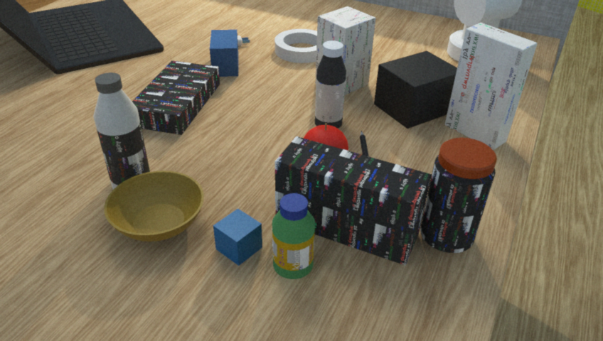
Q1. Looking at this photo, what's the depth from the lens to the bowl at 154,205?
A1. Around 0.697 m.

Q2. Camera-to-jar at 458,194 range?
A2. Around 0.582 m.

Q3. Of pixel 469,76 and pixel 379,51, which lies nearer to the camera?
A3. Pixel 469,76.

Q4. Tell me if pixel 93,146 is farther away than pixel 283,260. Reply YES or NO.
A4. YES.

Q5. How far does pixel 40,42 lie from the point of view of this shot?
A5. Around 1.035 m.

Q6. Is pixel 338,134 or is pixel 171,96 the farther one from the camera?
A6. Pixel 171,96.

